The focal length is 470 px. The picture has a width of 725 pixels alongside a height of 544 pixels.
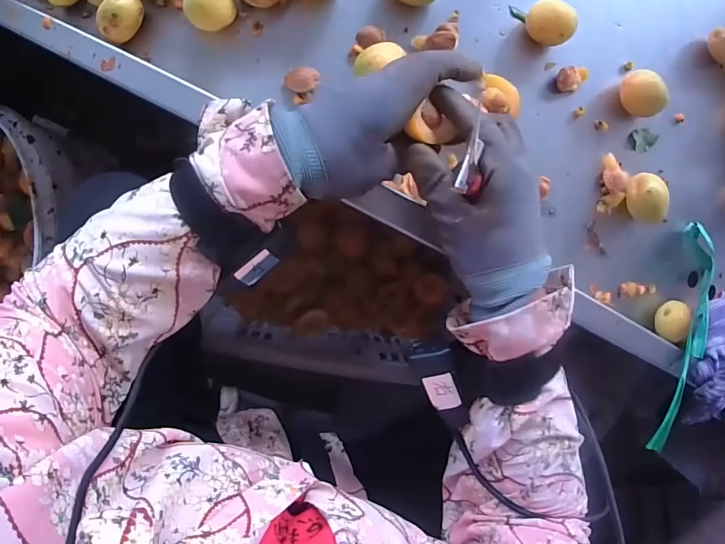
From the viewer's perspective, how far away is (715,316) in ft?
1.327

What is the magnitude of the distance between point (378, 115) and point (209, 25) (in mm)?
202

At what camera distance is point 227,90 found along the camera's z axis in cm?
41.3

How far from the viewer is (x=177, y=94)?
1.062 feet

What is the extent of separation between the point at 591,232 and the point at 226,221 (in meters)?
0.339

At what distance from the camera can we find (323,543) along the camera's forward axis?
255 mm

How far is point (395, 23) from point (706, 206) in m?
0.406

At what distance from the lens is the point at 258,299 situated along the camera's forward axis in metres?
0.615

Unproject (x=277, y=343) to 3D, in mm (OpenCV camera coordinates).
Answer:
(-106, 91, 584)

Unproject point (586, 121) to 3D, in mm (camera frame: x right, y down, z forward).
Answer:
(221, -142, 407)

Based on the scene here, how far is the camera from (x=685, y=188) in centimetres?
43.0

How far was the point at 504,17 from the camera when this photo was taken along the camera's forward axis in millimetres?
381

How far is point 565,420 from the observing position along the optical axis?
292 mm

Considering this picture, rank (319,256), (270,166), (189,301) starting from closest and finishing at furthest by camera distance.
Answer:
(270,166), (189,301), (319,256)

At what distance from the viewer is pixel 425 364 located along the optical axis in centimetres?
31.3

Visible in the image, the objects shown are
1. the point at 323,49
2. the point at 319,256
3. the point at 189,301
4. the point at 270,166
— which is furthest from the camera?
the point at 319,256

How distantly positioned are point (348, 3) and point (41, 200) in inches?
15.64

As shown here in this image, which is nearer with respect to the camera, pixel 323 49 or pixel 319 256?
pixel 323 49

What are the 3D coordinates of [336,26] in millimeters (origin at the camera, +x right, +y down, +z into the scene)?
(-25, -233, 406)

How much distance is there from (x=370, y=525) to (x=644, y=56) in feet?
1.685

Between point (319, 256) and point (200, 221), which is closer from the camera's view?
point (200, 221)

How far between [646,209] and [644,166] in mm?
60
